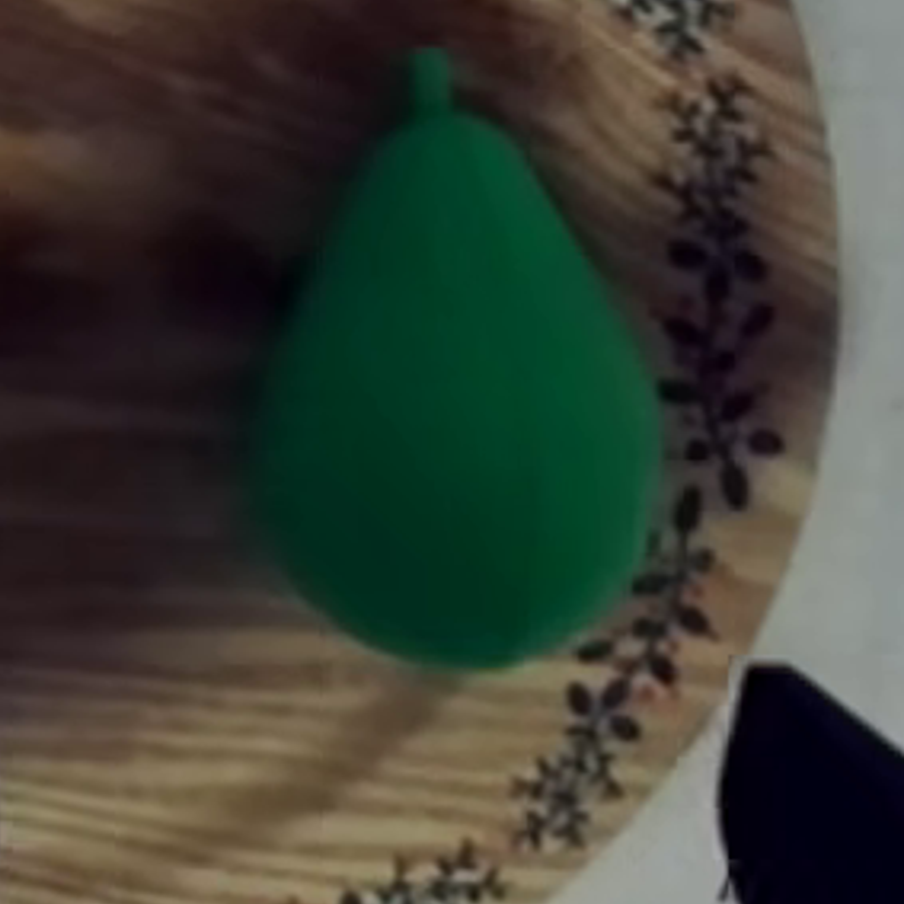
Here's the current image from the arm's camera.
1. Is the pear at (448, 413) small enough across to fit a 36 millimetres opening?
No.
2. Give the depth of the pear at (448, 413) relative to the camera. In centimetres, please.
16.6
